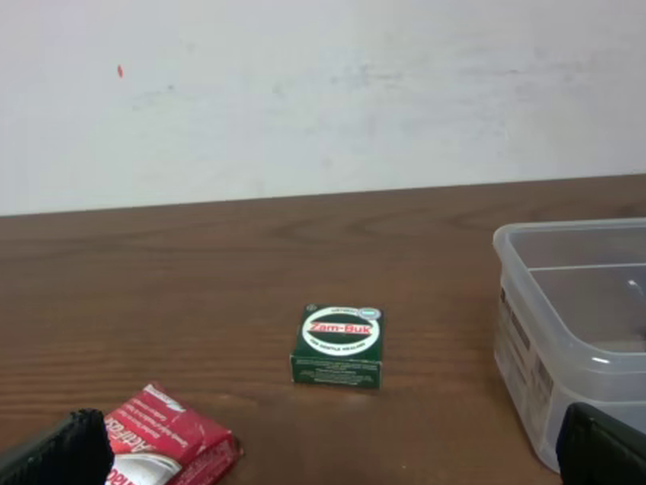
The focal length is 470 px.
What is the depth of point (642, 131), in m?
0.59
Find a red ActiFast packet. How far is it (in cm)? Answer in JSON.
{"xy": [175, 449], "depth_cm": 24.9}
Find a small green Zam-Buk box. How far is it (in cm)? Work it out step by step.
Location: (336, 357)
Endpoints: (296, 343), (382, 348)
Apparent span = √((382 − 296)² + (348 − 343)²) = 86 px
Real span ≈ 5.9 cm
Depth = focal length × real span / apparent span = 470 × 5.9 / 86 = 32.2 cm
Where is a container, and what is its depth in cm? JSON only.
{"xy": [598, 274], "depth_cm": 32.5}
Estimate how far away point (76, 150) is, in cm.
57.4
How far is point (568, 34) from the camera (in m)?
0.53
